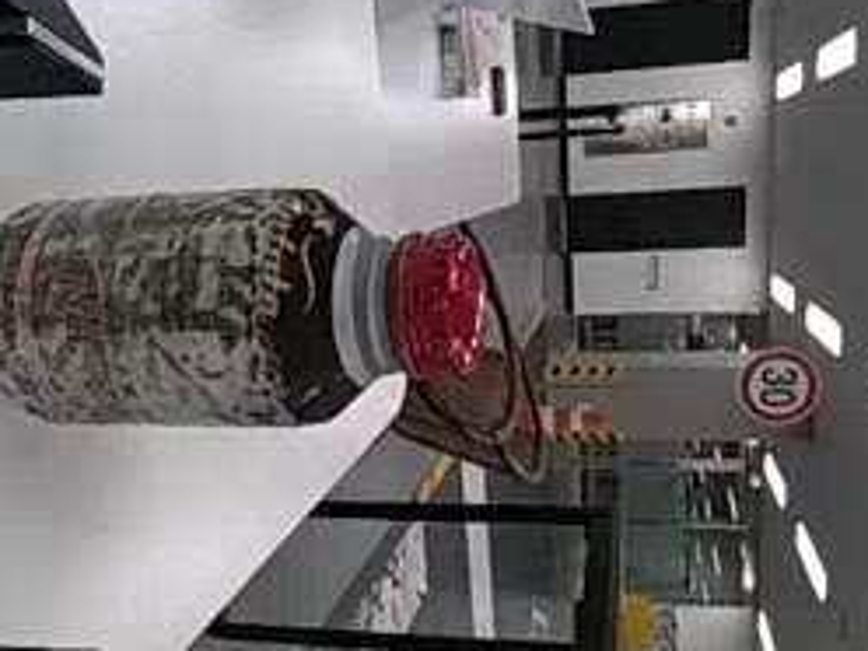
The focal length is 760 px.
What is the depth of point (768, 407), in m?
4.41
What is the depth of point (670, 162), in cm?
854.5
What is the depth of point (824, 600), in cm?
642.7
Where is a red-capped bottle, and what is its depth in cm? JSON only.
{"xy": [208, 309], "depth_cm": 18.0}
